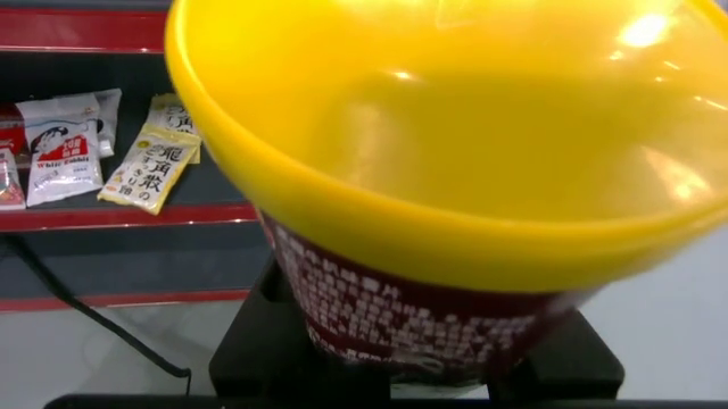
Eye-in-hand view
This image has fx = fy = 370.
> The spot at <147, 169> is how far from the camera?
About 74.8 centimeters
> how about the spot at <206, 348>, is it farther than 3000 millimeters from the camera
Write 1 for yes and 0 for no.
0
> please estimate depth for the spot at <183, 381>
About 105.6 centimeters
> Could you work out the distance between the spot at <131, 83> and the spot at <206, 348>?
About 74.8 centimeters
